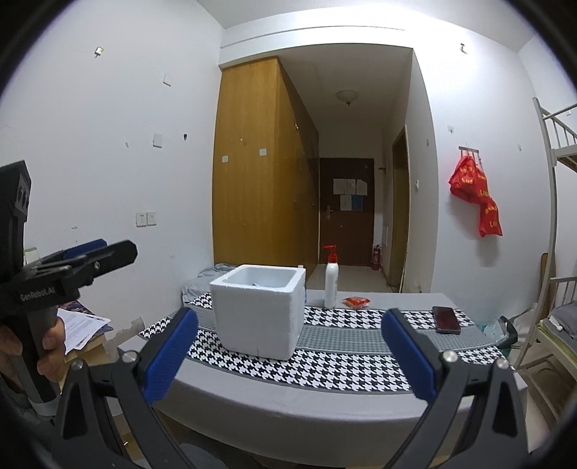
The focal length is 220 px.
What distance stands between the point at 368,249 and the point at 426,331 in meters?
3.716

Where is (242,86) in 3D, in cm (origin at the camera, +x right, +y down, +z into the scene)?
(-43.7, -150.0, 164.9)

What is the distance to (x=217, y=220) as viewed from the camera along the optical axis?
1.910 m

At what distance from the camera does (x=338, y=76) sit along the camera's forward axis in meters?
1.880

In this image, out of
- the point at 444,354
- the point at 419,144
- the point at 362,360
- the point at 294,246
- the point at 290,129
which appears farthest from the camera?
the point at 294,246

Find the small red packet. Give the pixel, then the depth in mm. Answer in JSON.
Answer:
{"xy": [356, 301], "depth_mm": 673}

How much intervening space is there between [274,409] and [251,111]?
6.631ft

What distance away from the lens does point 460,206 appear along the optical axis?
48.91 inches

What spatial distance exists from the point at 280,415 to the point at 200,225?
1702 millimetres

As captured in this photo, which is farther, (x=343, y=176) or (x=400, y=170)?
(x=343, y=176)

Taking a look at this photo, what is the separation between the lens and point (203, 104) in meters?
1.553

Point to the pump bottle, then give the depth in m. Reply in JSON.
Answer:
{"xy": [331, 284], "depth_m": 0.667}

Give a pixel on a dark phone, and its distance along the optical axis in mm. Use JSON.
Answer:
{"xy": [446, 319], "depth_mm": 503}

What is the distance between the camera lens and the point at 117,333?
3.053 ft

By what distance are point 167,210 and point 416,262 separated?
2111mm

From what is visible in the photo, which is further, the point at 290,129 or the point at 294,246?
the point at 294,246

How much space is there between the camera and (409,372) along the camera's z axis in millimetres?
73

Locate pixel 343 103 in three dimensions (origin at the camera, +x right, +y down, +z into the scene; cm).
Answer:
(76.3, -199.7, 257.1)

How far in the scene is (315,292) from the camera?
0.831 m

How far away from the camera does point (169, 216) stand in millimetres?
1389
